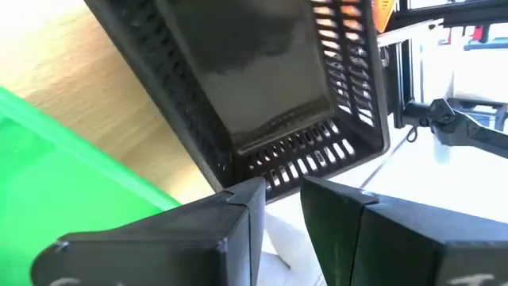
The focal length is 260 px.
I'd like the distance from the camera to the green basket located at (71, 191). Around 18.3 cm
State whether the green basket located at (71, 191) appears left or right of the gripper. Left
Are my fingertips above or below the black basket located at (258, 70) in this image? Below
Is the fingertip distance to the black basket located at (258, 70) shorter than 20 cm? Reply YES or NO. YES
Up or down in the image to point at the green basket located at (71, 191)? Down
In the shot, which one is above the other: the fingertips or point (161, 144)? Point (161, 144)
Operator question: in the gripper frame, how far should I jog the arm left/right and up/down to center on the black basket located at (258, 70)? Left 0.9 cm / up 4.0 cm
